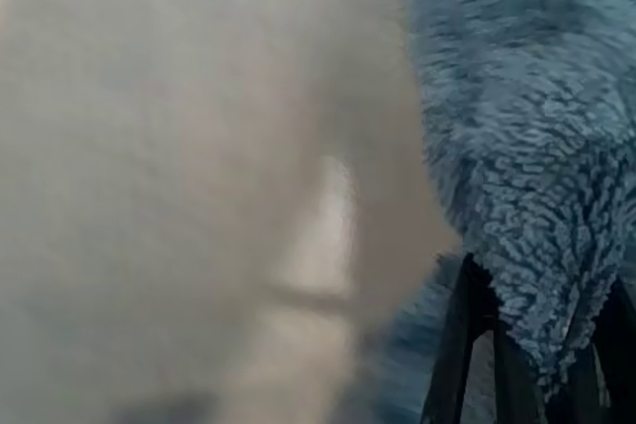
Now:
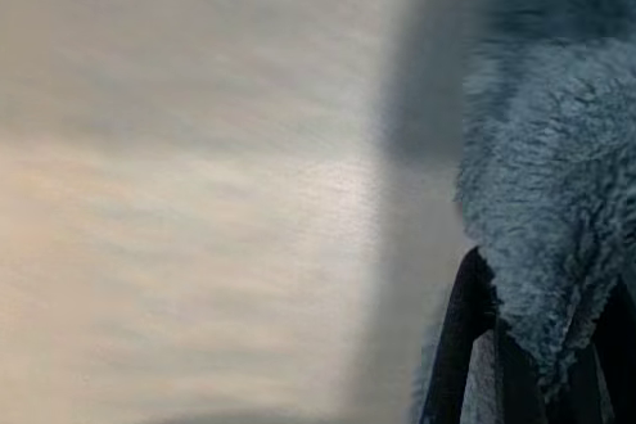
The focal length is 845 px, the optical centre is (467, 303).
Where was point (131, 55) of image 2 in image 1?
out of view
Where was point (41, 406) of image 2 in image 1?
out of view
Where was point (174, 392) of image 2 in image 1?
out of view
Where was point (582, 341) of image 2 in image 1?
on the gripper
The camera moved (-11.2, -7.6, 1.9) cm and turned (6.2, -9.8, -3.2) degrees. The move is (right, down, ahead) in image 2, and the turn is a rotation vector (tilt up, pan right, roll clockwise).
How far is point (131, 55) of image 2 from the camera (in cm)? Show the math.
Match in image 1: out of view, so can't triangulate
Depth by eye ≈ 21.3 cm
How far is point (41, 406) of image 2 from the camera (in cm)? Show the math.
Match in image 1: out of view, so can't triangulate
Depth by eye ≈ 24.3 cm
